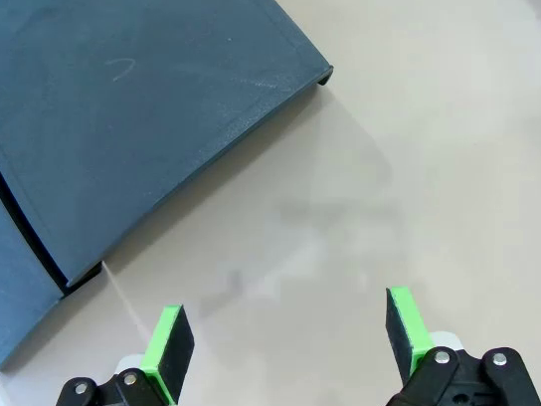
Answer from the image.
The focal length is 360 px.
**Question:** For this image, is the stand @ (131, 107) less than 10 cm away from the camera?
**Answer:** Nope.

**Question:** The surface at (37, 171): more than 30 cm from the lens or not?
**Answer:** Nope.

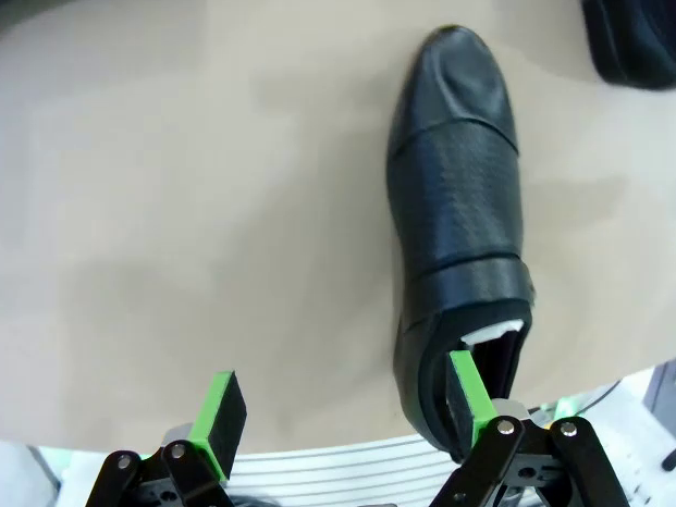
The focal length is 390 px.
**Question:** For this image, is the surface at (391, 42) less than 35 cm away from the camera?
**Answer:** Yep.

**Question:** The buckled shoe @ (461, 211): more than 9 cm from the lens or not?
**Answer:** Yep.

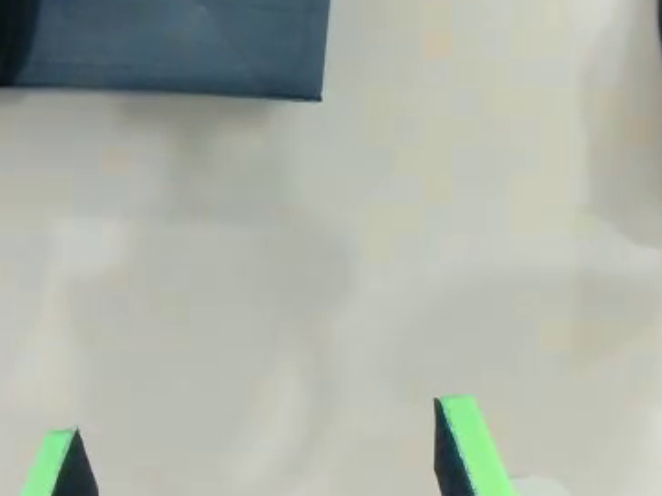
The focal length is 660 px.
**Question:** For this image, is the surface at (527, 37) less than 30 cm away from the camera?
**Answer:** Nope.

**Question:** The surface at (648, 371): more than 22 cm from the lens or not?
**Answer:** Yep.

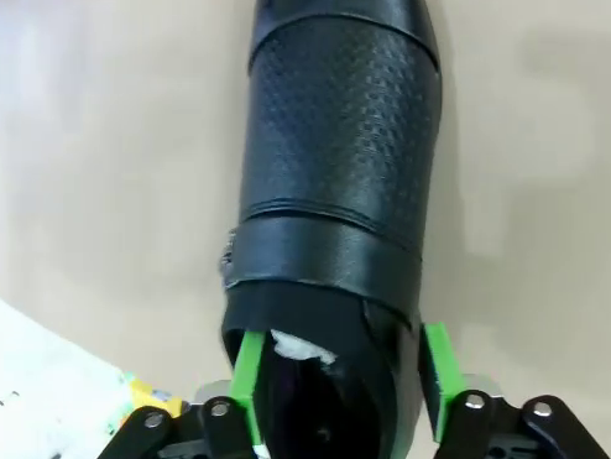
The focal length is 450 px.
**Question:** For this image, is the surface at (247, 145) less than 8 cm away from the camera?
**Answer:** Nope.

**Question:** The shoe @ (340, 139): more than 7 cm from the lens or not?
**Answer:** Yep.

